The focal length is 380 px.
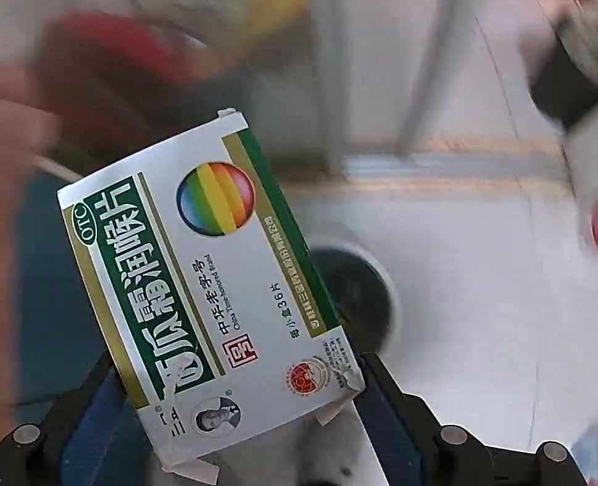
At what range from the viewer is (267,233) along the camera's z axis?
0.12 metres

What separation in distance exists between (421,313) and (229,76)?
0.62 meters

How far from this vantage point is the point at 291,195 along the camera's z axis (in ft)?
2.96

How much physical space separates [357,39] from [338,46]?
76 mm

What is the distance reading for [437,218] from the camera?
2.819 feet

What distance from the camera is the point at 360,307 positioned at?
0.69 metres

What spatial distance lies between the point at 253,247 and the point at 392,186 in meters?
0.81

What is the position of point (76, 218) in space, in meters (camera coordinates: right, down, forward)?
(-0.071, -0.009, 0.108)

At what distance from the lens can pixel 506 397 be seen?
2.511 feet

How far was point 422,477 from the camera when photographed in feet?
0.23

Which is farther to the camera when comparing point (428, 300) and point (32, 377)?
point (428, 300)

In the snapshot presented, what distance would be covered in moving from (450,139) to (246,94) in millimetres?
566

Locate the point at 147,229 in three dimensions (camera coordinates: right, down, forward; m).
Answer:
(-0.046, -0.004, 0.111)

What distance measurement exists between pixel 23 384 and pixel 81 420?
45.5 cm

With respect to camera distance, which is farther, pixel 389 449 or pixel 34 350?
pixel 34 350

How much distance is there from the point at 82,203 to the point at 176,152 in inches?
1.39

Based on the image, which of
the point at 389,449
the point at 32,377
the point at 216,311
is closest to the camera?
the point at 389,449

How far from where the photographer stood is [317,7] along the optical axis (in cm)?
35.9

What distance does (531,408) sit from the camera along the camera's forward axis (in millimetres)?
752

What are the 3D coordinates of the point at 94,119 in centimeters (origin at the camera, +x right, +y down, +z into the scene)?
(-36.0, -22.9, 59.5)

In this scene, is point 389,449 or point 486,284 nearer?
point 389,449

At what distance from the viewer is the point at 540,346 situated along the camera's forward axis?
2.555 feet

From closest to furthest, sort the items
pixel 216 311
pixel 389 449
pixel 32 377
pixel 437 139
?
1. pixel 389 449
2. pixel 216 311
3. pixel 32 377
4. pixel 437 139
